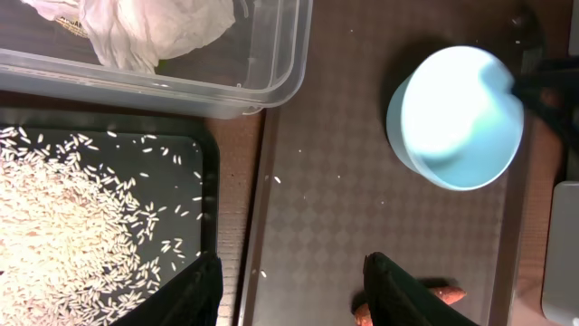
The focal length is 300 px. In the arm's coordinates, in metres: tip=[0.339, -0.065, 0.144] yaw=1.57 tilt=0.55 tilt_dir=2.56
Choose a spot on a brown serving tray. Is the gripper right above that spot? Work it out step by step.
Brown serving tray: at (363, 199)
Spot straight below the gripper: (230, 203)
Error right in the image: about 0.121 m
Error up in the image: about -0.001 m
Image right, in the arm's axes = (cos(yaw), sin(yaw)) = (cos(1.57), sin(1.57)) = (0.001, 1.000)
Image up, in the arm's axes = (-sin(yaw), cos(yaw)) = (-1.000, 0.001)
Move = error right * image right + error up * image up = 0.121 * (0.001, 1.000) + (-0.001) * (-1.000, 0.001) = (0.001, 0.121) m
Target = tip + move = (0.339, -0.065) + (0.001, 0.121) = (0.340, 0.056) m
Length of the move = sqrt(0.001^2 + 0.121^2) = 0.121 m
Lined up (within 0.02 m)? 0.121 >= 0.02, so no
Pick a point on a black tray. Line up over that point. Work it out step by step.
Black tray: at (210, 181)
Spot straight below the gripper: (230, 203)
Error right in the image: about -0.017 m
Error up in the image: about 0.017 m
Image right, in the arm's axes = (cos(yaw), sin(yaw)) = (cos(1.57), sin(1.57)) = (0.001, 1.000)
Image up, in the arm's axes = (-sin(yaw), cos(yaw)) = (-1.000, 0.001)
Move = error right * image right + error up * image up = -0.017 * (0.001, 1.000) + 0.017 * (-1.000, 0.001) = (-0.017, -0.017) m
Target = tip + move = (0.339, -0.065) + (-0.017, -0.017) = (0.322, -0.082) m
Length of the move = sqrt((-0.017)^2 + (-0.017)^2) = 0.024 m
Lined up already (within 0.02 m)? 0.024 >= 0.02, so no
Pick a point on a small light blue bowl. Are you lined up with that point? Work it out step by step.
Small light blue bowl: at (456, 118)
Spot straight below the gripper: (230, 203)
Error right in the image: about 0.207 m
Error up in the image: about 0.077 m
Image right, in the arm's axes = (cos(yaw), sin(yaw)) = (cos(1.57), sin(1.57)) = (0.001, 1.000)
Image up, in the arm's axes = (-sin(yaw), cos(yaw)) = (-1.000, 0.001)
Move = error right * image right + error up * image up = 0.207 * (0.001, 1.000) + 0.077 * (-1.000, 0.001) = (-0.077, 0.207) m
Target = tip + move = (0.339, -0.065) + (-0.077, 0.207) = (0.262, 0.142) m
Length of the move = sqrt((-0.077)^2 + 0.207^2) = 0.221 m
Lined up (within 0.02 m)? 0.221 >= 0.02, so no
